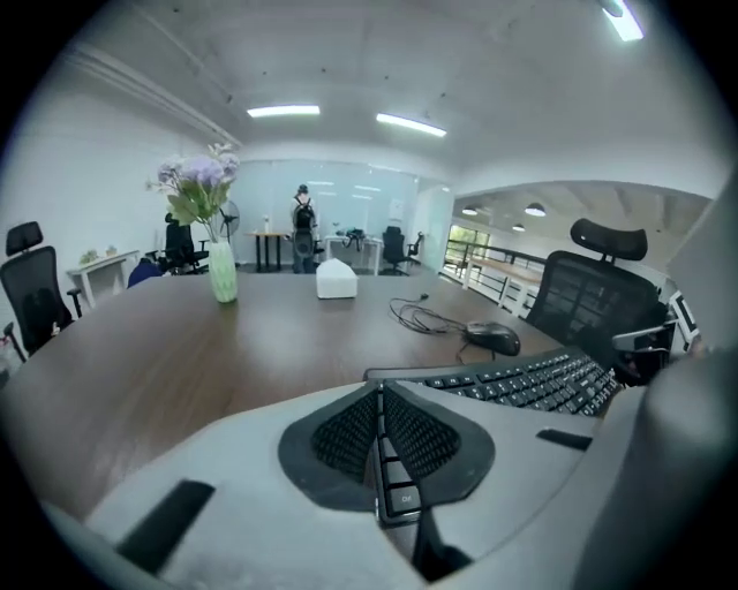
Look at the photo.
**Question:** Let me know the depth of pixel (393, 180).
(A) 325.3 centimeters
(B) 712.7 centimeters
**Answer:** (A)

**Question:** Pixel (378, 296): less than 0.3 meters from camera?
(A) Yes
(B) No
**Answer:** (B)

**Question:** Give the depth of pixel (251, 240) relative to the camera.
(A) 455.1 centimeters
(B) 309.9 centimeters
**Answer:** (B)

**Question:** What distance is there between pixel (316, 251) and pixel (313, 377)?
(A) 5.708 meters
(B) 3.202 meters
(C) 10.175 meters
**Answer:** (B)

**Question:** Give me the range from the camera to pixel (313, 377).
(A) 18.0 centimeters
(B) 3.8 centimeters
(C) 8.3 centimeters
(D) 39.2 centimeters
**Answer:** (A)

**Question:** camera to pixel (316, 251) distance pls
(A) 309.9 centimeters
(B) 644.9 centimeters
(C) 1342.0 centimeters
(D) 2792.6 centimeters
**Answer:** (A)

